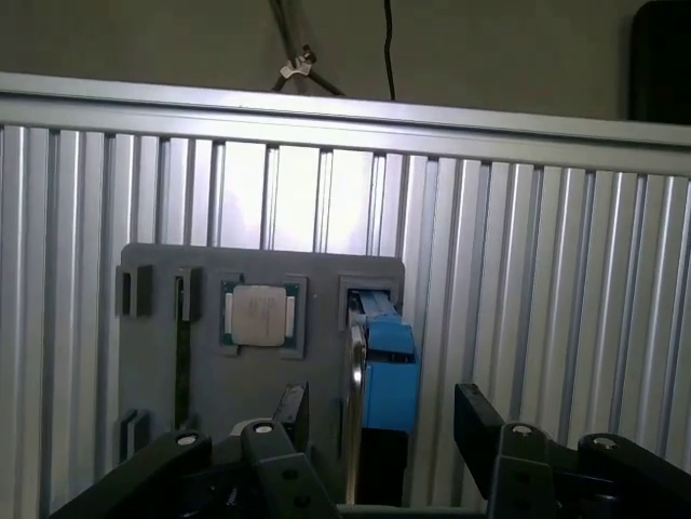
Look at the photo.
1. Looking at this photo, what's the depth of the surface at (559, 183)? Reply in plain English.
The depth is 12.5 in.
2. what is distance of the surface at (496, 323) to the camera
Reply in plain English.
Approximately 12.8 in.
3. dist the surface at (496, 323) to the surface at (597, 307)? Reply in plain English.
Best guess: 3.1 in.
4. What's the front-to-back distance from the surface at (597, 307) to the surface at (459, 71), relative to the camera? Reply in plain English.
Around 29.9 in deeper.
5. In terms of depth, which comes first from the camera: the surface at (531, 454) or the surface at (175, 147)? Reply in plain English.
The surface at (531, 454).
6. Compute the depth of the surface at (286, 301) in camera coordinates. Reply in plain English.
Approximately 11.7 in.
